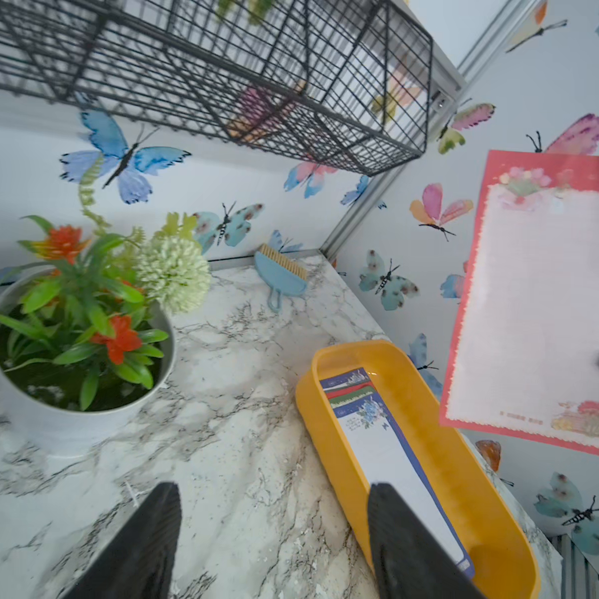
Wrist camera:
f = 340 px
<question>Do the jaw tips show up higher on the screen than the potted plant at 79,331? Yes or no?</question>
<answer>No.</answer>
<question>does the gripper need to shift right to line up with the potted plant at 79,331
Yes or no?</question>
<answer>No.</answer>
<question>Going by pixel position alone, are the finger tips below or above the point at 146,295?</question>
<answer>Below.</answer>
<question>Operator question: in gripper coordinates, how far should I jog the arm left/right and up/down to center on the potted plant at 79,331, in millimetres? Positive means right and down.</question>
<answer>-128, 28</answer>
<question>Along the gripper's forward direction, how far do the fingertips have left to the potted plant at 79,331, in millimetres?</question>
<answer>130</answer>
